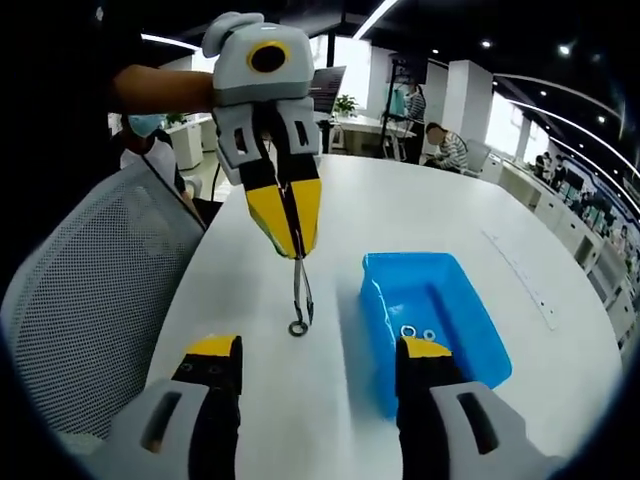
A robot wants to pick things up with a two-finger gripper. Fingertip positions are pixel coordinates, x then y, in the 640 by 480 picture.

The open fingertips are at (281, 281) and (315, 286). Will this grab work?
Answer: Yes

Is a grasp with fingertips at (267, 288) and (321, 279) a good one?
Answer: Yes

